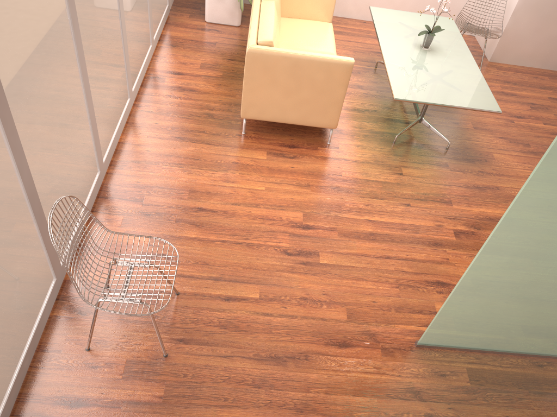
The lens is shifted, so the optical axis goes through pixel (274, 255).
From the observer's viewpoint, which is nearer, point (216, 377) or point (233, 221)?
point (216, 377)

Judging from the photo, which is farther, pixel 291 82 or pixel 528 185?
pixel 291 82

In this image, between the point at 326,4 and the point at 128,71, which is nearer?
the point at 128,71

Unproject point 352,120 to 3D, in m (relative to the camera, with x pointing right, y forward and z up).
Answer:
(0.76, 4.70, 1.32)

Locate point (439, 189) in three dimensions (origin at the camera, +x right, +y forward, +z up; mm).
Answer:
(1420, 4150, 565)

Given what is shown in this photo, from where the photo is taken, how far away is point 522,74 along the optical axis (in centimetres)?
585

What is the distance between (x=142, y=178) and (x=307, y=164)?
4.53ft

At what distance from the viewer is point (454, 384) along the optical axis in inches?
115

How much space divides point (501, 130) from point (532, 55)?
174 cm

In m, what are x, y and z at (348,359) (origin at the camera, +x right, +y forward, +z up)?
(0.45, 2.94, -0.64)

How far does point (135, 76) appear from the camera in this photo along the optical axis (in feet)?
14.4

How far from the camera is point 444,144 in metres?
4.62

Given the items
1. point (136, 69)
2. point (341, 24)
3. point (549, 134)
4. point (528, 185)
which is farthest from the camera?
point (341, 24)

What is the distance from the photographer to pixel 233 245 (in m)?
3.43

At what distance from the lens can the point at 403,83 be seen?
4145mm

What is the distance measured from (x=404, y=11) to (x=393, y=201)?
8.44ft

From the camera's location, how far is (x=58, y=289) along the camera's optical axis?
9.70 feet

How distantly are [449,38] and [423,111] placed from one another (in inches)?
38.8

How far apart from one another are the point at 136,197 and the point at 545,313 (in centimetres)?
284

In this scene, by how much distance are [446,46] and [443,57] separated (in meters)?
0.27

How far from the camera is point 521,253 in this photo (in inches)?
93.8

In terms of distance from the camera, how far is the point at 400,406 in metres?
2.77

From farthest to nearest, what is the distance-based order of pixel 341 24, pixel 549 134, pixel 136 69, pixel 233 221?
pixel 341 24, pixel 549 134, pixel 136 69, pixel 233 221
